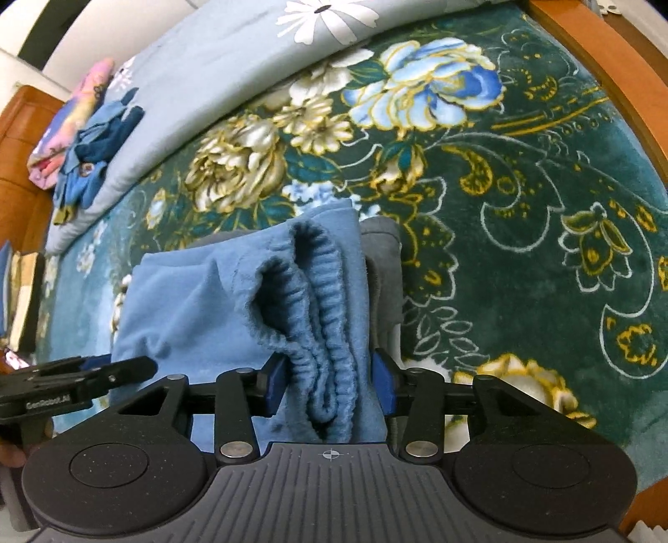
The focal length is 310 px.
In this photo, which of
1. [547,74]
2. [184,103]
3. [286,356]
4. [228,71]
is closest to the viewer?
[286,356]

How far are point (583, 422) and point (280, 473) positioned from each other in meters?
0.255

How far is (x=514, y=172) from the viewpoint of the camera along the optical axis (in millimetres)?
240

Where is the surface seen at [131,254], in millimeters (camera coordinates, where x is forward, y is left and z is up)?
(516, 388, 63)

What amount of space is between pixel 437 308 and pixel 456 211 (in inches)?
3.59

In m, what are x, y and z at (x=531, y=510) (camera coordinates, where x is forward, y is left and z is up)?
(0.034, -0.034, -0.038)

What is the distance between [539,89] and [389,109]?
18.7cm

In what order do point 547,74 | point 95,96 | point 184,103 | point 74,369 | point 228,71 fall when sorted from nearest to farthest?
point 74,369 < point 547,74 < point 228,71 < point 184,103 < point 95,96

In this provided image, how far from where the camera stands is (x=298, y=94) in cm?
40.8

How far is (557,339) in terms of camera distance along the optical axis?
196 mm

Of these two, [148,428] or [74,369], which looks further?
[74,369]

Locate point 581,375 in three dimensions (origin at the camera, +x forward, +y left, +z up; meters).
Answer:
(0.181, -0.198, -0.070)

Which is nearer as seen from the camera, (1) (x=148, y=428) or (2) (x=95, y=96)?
(1) (x=148, y=428)

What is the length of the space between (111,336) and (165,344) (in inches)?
17.80

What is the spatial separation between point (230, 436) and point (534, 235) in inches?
10.40

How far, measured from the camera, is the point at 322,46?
370 mm

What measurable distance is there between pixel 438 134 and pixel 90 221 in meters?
0.890

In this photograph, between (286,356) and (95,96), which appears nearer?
(286,356)

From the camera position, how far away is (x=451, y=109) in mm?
285

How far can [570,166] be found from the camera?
21.5 centimetres

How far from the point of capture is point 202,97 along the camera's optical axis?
18.03 inches

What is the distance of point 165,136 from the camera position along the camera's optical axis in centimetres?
49.8

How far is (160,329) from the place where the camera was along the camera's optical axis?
0.185 meters
